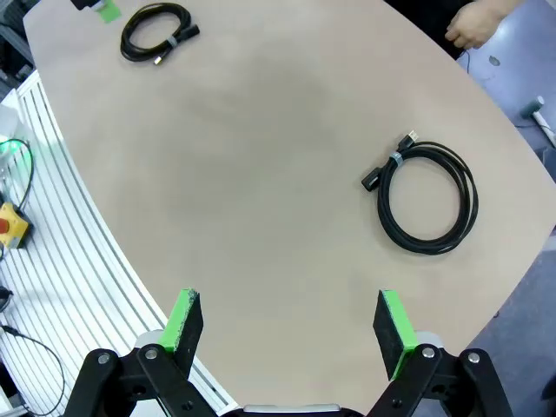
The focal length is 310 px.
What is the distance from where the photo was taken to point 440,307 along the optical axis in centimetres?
36.8

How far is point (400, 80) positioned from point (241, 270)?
0.363m

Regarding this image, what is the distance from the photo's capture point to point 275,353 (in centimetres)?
36.7

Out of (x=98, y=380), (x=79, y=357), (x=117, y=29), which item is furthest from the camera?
(x=79, y=357)

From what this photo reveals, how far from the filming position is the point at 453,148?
0.405 meters

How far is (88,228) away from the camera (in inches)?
21.96

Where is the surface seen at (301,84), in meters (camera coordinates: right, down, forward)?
(0.034, -0.188, 0.431)

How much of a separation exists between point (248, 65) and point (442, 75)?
31.2 cm

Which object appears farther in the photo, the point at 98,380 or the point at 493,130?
the point at 493,130

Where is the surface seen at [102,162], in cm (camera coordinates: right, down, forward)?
(-27.0, -7.8, 42.4)

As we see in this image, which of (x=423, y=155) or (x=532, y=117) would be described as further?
(x=532, y=117)

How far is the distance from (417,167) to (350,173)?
0.320 feet

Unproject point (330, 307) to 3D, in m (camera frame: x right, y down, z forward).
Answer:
(0.064, 0.116, 0.375)

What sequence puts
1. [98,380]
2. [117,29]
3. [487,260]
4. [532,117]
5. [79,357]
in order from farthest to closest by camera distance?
[532,117] → [79,357] → [117,29] → [487,260] → [98,380]

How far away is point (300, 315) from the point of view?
1.229 feet

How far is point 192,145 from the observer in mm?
421

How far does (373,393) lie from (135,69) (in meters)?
0.610

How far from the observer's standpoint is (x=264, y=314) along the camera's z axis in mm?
377

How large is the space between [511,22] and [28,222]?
279.0 centimetres

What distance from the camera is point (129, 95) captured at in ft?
1.453

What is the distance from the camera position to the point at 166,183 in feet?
1.353

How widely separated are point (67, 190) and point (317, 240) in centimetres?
54.9
